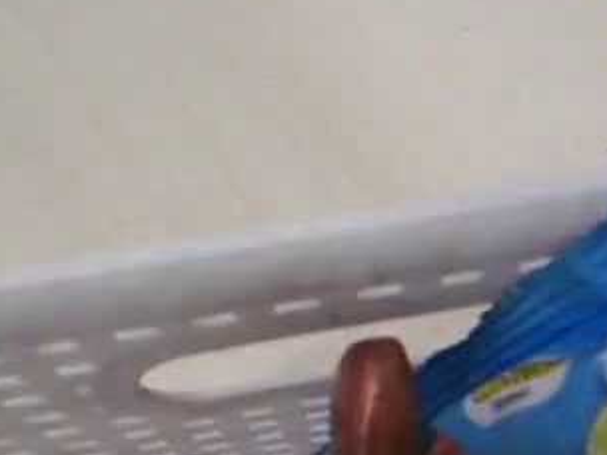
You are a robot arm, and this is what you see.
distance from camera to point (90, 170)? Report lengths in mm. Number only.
204
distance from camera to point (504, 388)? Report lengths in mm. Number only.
111
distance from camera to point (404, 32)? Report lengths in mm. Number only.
212
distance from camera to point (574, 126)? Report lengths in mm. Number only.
202
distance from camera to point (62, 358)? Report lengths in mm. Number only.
112
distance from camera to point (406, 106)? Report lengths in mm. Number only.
206
